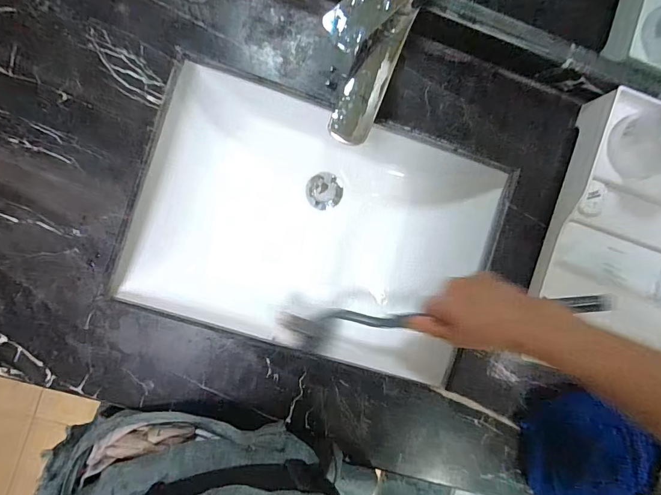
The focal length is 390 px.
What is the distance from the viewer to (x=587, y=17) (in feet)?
1.567

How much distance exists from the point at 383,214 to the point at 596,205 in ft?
0.926

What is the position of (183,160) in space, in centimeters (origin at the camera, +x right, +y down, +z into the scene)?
(-20.0, -11.8, 52.3)

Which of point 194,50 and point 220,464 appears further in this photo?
point 194,50

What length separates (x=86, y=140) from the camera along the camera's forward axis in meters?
0.435

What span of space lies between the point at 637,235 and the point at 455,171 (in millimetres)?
236

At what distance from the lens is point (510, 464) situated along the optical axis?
0.503 meters

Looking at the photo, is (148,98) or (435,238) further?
(435,238)

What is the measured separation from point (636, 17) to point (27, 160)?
2.304 feet

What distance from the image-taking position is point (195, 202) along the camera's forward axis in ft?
1.803

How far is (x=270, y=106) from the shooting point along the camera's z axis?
56.2cm

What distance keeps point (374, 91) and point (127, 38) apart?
300 millimetres

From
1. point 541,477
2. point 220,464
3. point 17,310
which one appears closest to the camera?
point 220,464

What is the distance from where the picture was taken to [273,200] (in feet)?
2.001

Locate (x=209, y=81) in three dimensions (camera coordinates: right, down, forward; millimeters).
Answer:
(-160, -218, 505)

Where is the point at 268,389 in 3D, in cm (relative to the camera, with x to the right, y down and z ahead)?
(-7.6, 17.3, 46.8)

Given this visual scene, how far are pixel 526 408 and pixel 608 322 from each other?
0.149 metres

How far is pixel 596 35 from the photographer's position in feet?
1.561

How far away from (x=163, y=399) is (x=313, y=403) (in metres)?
0.178

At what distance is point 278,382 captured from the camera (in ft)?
1.539

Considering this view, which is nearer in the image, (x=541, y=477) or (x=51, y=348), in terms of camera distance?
(x=51, y=348)

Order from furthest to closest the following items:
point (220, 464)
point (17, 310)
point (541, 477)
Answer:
point (541, 477)
point (17, 310)
point (220, 464)

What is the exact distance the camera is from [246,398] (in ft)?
1.526
